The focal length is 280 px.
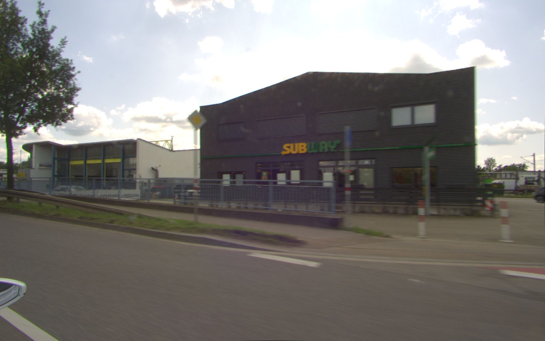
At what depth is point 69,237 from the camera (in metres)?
6.63

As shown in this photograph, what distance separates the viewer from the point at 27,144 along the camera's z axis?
117 ft

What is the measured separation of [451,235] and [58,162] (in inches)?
1694

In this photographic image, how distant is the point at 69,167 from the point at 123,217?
3418cm

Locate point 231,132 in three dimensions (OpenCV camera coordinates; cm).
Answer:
(-307, -311, 2083)

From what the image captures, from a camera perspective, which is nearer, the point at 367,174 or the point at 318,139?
the point at 367,174

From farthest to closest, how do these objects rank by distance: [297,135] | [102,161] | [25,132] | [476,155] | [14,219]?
1. [102,161]
2. [297,135]
3. [476,155]
4. [25,132]
5. [14,219]

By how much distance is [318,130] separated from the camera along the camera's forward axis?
1815 cm

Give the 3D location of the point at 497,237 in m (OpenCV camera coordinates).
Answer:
(6.34, 1.68, 7.86)

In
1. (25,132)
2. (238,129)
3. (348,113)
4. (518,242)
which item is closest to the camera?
(518,242)

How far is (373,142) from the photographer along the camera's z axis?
16747 mm

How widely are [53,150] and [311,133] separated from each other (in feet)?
114

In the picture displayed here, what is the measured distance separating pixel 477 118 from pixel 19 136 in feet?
75.9

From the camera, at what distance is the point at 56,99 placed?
14.7 metres

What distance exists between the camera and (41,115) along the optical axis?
1379 centimetres

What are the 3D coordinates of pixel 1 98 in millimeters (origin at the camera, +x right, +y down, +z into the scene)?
(-12744, -3477, 13079)

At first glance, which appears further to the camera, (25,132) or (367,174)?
(367,174)

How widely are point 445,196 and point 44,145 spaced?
4227 cm

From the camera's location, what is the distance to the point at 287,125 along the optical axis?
1901 centimetres

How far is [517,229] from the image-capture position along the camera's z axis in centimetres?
904

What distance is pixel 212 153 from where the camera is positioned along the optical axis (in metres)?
21.5

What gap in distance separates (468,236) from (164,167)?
31.9m

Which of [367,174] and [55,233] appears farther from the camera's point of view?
[367,174]
